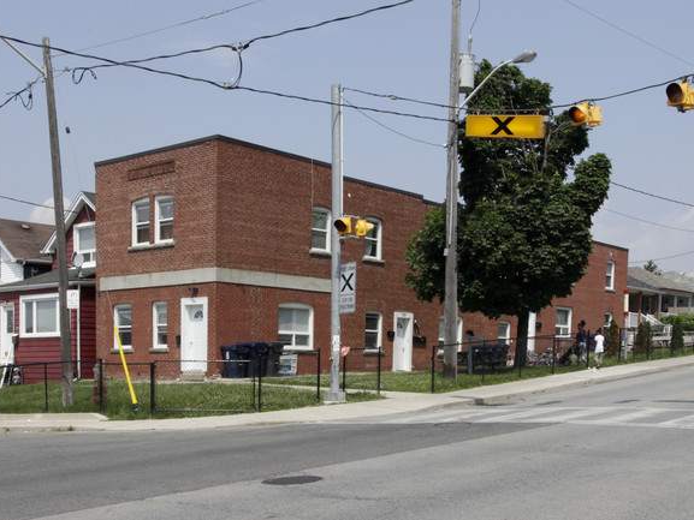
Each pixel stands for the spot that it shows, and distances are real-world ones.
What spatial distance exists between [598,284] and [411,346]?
16728mm

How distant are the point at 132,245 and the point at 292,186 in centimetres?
598

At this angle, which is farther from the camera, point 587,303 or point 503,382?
point 587,303

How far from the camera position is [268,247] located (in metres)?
27.9

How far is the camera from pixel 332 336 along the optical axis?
1988 centimetres

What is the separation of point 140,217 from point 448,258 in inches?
462

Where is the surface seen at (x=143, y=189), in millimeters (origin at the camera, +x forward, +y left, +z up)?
(28919, 7026, 2454)

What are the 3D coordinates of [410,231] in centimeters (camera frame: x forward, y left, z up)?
(3364, -258, 117)

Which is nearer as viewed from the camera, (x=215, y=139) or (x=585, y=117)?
(x=585, y=117)

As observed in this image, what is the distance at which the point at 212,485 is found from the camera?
31.5ft

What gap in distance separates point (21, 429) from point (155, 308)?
11.0 m

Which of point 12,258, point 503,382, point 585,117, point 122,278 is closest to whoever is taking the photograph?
point 585,117

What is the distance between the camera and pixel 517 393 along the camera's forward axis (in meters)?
21.9

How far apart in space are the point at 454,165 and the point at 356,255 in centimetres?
857

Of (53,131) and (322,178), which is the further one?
(322,178)

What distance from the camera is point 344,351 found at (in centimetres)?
2008

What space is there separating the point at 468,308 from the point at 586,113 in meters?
12.1

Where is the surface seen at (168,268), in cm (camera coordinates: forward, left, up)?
(2788, 594, -28)

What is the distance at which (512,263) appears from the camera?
83.7 feet

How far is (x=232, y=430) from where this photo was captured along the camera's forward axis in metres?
16.1

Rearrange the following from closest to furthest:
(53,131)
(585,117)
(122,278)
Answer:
(585,117) → (53,131) → (122,278)

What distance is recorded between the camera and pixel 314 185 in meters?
29.5

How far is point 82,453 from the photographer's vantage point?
42.7 ft
